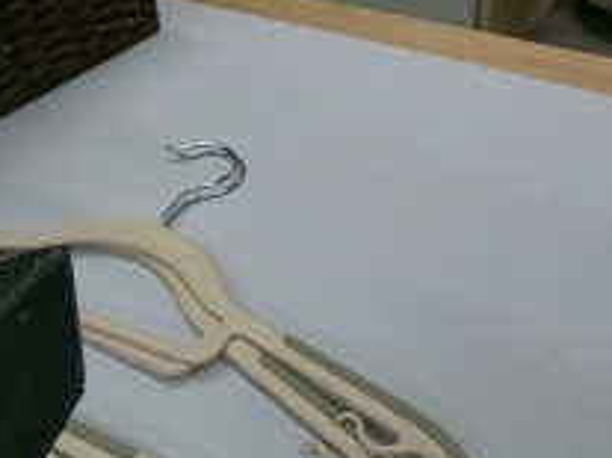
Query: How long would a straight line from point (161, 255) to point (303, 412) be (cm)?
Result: 12.1 centimeters.
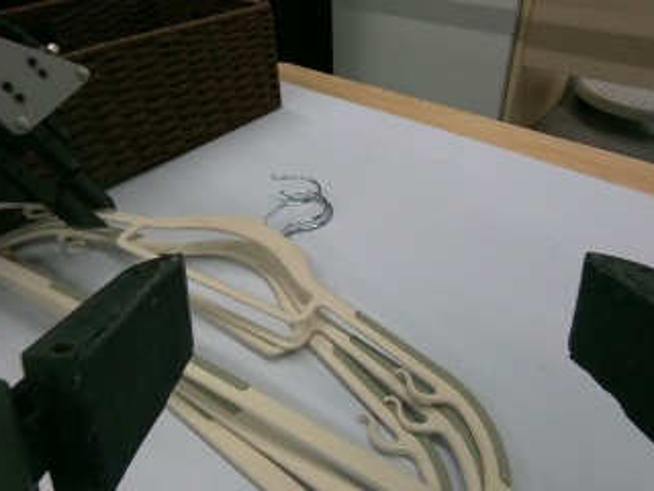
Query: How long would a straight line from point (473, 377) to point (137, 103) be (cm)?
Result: 38.0 centimeters.
